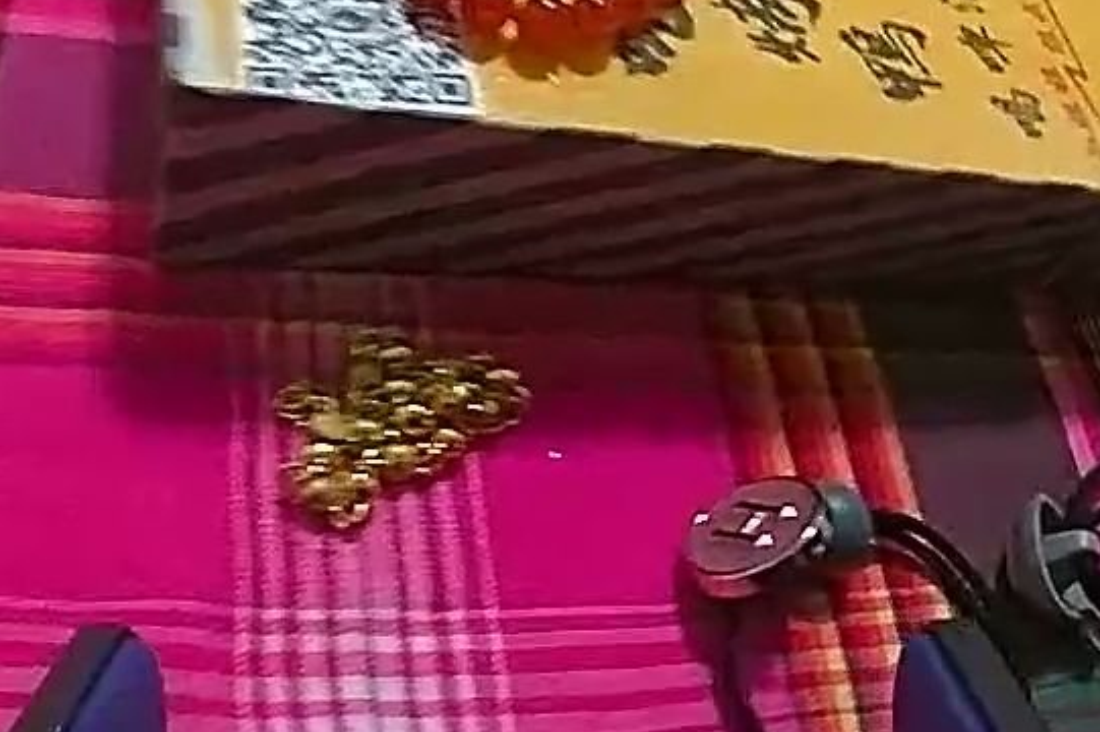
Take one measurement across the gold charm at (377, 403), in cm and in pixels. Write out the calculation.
Real size ~ 2.0 cm
Opposite edges: (346, 360), (433, 478)
Size in the image = sqrt((433 - 346)**2 + (478 - 360)**2) = 147 px
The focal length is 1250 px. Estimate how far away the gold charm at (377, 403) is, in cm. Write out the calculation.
Distance = focal length * real size / size in the image = 1250 * 2.0 / 147 = 17.0 cm
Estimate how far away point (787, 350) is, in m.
0.197
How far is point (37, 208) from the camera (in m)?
0.169
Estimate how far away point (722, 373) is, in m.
0.189
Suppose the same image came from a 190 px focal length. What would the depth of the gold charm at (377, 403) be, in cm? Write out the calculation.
Distance = focal length * real size / size in the image = 190 * 2.0 / 147 = 2.6 cm
